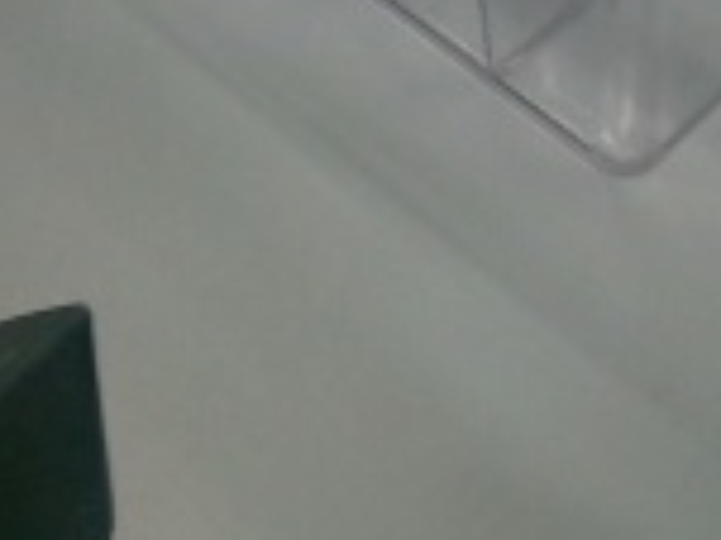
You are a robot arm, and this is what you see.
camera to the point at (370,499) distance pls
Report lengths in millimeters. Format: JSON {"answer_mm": 202}
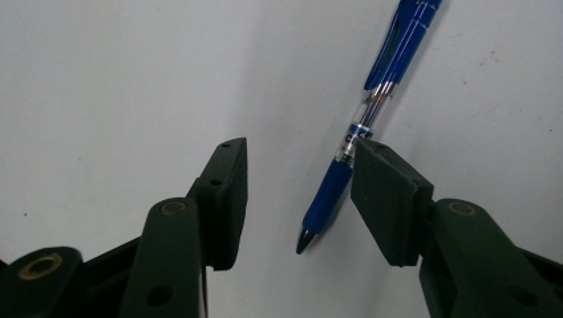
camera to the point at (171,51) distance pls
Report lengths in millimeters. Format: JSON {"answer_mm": 183}
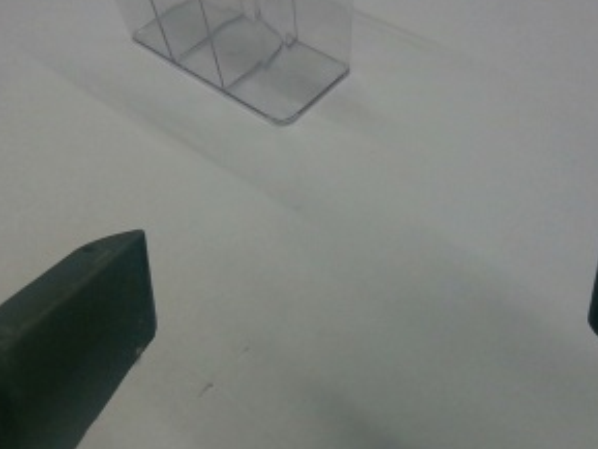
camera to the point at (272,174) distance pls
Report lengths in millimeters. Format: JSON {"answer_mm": 211}
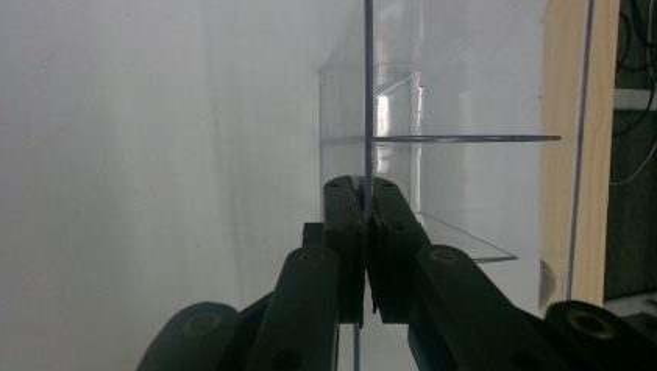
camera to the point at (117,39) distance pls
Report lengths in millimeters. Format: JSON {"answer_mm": 149}
